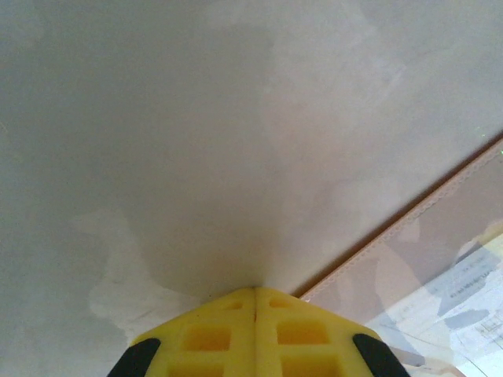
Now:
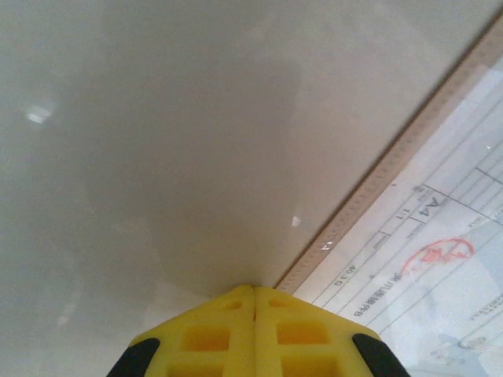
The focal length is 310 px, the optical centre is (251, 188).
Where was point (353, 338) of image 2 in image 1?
on the gripper
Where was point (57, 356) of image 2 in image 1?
hidden
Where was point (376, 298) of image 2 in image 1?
[406, 309]
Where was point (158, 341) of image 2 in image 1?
on the gripper
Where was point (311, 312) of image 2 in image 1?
on the gripper
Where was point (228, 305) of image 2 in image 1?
on the gripper
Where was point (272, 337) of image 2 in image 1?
on the gripper
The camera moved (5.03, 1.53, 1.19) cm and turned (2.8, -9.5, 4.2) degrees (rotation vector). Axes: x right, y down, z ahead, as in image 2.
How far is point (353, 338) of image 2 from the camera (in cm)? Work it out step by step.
In image 1: it moves with the camera, so can't triangulate
Depth ≈ 6.3 cm
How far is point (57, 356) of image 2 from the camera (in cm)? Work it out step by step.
In image 1: hidden, so can't triangulate
Depth ≈ 9.3 cm
